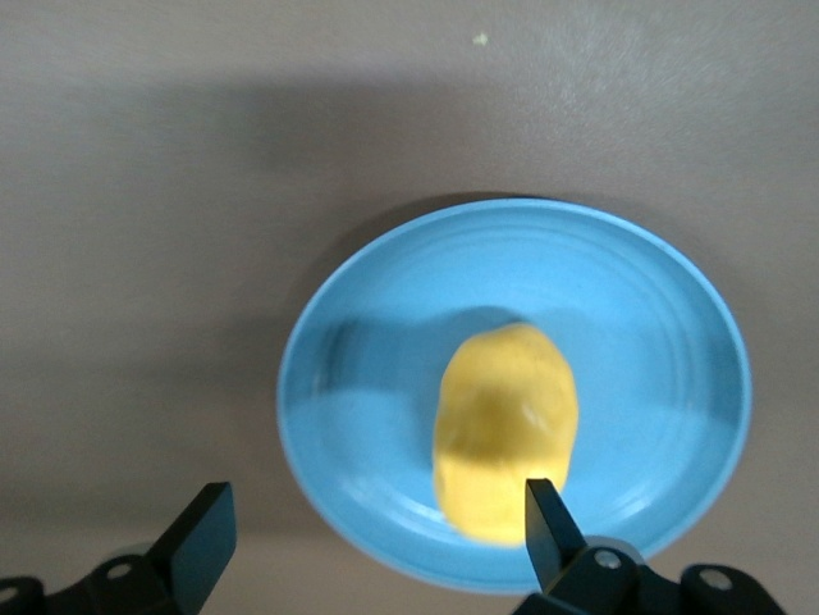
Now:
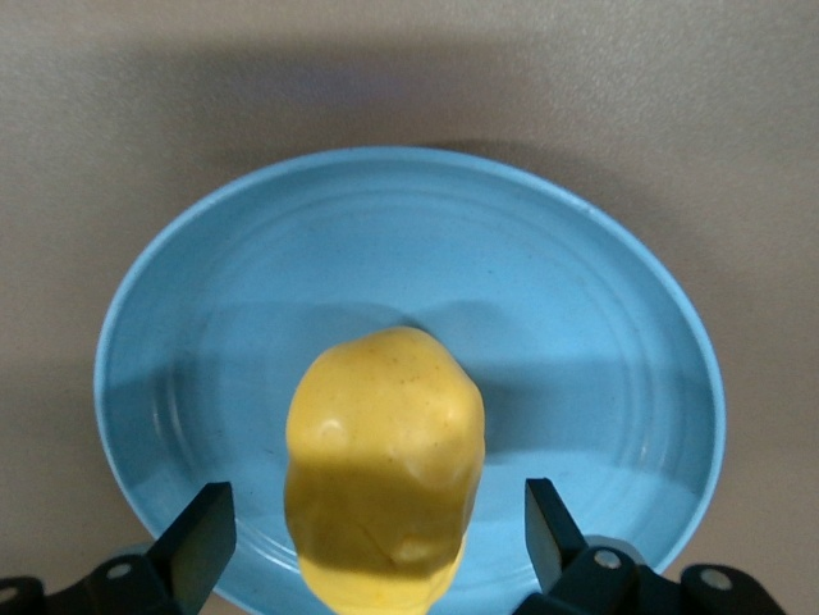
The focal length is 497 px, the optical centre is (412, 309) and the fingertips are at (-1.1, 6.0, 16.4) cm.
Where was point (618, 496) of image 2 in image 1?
[675, 432]
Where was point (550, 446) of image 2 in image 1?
[620, 405]
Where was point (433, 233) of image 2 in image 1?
[541, 258]
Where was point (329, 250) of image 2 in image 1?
[464, 267]
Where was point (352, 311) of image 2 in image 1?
[477, 312]
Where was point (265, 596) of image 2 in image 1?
[394, 539]
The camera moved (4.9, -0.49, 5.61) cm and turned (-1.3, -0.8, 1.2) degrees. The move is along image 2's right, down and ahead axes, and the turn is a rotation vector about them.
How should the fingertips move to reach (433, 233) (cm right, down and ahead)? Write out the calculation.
Same point in image 1: (541, 258)
Lens distortion: small
With the camera's turn undone = (541, 258) rotated by (1.3, 0.8, -1.2) degrees = (548, 244)
Parallax in x = 548 - 433 = 115 px
Pixels from centre = 548 - 412 = 136 px
Depth = (focal length * move right - pixels from centre * move ahead) / parallax = (497 * 4.9 - 136 * 5.61) / 115 = (2435.3 - 762.96) / 115 = 1672.34 / 115 = 14.5 cm
Right of the camera = (x - centre x) * depth / focal length = (433 - 412) * 14.5 / 497 = 0.6 cm
Down from the camera = (y - centre y) * depth / focal length = (233 - 309) * 14.5 / 497 = -2.2 cm
Offset = (right, down, depth) - fingertips = (0.6, -2.2, 14.5) - (-1.1, 6.0, 16.4) = (1.7, -8.2, -1.9) cm
Between the fingers? no
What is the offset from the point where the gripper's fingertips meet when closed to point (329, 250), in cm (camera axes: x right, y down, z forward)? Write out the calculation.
Same point in image 1: (464, 267)
Lens distortion: small
With the camera's turn undone = (464, 267) rotated by (1.3, 0.8, -1.2) degrees = (470, 254)
Parallax in x = 470 - 329 = 141 px
Pixels from centre = 470 - 412 = 58 px
Depth = (focal length * move right - pixels from centre * move ahead) / parallax = (497 * 4.9 - 58 * 5.61) / 141 = (2435.3 - 325.38) / 141 = 2109.92 / 141 = 15.0 cm
Right of the camera = (x - centre x) * depth / focal length = (329 - 412) * 15.0 / 497 = -2.5 cm
Down from the camera = (y - centre y) * depth / focal length = (250 - 309) * 15.0 / 497 = -1.8 cm
Offset = (right, down, depth) - fingertips = (-2.5, -1.8, 15.0) - (-1.1, 6.0, 16.4) = (-1.4, -7.8, -1.4) cm
Between the fingers? no
